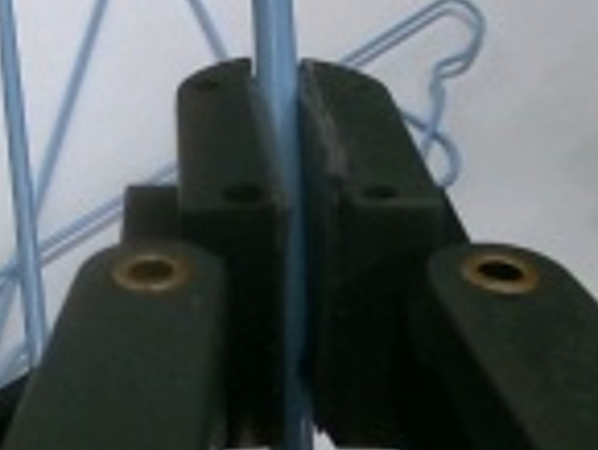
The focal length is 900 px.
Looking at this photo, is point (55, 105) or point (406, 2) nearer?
point (55, 105)

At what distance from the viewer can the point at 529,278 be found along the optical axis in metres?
0.08

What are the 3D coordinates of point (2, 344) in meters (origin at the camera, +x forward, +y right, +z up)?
(0.348, -0.119, -0.048)

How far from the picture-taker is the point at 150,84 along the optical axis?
46.0 centimetres

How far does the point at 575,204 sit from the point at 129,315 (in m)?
0.41

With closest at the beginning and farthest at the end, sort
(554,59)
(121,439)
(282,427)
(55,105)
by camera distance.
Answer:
1. (121,439)
2. (282,427)
3. (55,105)
4. (554,59)

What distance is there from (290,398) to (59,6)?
435 mm

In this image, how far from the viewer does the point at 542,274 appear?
8.2cm

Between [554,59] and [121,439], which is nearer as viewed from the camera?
[121,439]

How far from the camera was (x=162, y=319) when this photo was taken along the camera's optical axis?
73 millimetres

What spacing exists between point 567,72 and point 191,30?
214 mm

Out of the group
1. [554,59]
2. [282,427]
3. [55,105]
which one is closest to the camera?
[282,427]

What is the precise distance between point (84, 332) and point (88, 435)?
1.2 centimetres

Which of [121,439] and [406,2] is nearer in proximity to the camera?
[121,439]

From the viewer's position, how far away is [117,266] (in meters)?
0.08

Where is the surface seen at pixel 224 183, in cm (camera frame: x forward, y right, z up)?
(9.2, -0.8, 0.4)

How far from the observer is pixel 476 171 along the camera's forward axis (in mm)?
459

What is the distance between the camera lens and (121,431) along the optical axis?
2.37 inches

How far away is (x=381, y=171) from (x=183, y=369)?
34 mm

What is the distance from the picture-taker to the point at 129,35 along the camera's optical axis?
0.48m

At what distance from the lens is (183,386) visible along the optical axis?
0.214 feet

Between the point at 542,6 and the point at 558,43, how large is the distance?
0.04 metres

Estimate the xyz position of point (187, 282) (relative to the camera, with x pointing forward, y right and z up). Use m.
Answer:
(0.078, -0.010, -0.005)
